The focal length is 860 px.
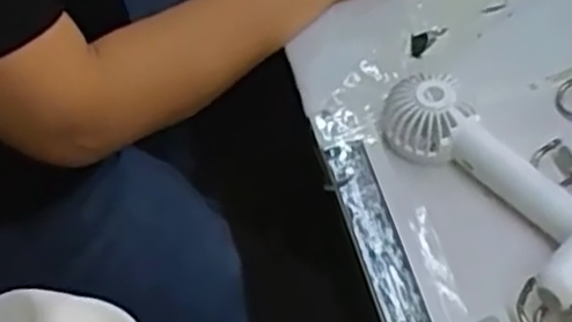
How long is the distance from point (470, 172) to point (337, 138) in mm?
86

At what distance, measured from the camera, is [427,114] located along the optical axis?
1.648ft

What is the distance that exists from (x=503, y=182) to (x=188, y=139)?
641 millimetres

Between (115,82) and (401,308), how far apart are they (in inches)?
8.17

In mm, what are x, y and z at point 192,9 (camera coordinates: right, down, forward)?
(-58, -94, 531)

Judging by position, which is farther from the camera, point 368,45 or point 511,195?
point 368,45

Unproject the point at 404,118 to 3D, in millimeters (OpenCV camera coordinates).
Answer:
(71, -25, 508)

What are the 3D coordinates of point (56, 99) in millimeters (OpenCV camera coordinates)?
(-131, -35, 490)

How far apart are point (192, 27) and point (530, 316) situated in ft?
0.836

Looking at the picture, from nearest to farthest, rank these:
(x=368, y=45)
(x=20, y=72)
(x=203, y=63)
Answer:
1. (x=20, y=72)
2. (x=203, y=63)
3. (x=368, y=45)

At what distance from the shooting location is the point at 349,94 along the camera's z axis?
55.3 cm

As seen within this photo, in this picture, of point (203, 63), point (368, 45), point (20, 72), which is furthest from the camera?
point (368, 45)

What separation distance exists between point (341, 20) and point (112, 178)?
10.29 inches

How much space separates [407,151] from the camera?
0.507 metres

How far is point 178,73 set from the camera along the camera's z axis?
0.516 metres

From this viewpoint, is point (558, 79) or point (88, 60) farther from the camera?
point (558, 79)

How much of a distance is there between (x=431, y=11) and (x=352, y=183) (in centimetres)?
15.5

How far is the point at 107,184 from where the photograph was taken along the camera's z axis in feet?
2.391

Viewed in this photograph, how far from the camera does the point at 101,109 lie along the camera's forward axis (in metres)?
0.504

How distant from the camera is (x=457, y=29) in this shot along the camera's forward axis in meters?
0.586

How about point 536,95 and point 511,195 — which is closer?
point 511,195

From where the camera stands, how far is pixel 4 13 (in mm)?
564

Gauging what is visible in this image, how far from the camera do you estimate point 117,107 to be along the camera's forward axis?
508 mm
